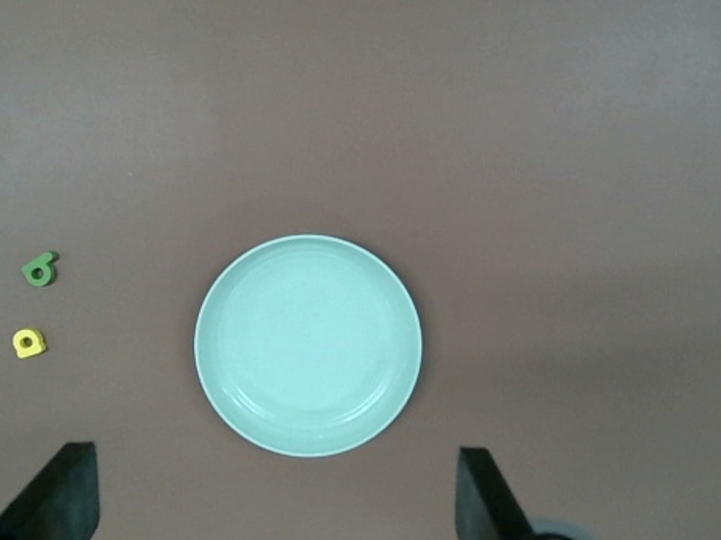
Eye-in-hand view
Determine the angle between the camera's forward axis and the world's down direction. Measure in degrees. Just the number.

9

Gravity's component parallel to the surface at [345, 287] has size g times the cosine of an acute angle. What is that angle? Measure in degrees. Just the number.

86

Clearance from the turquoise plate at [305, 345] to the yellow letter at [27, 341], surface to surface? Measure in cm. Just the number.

14

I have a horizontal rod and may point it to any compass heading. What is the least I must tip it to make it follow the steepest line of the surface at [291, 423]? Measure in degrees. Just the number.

20

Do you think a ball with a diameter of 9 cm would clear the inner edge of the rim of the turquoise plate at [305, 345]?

Yep

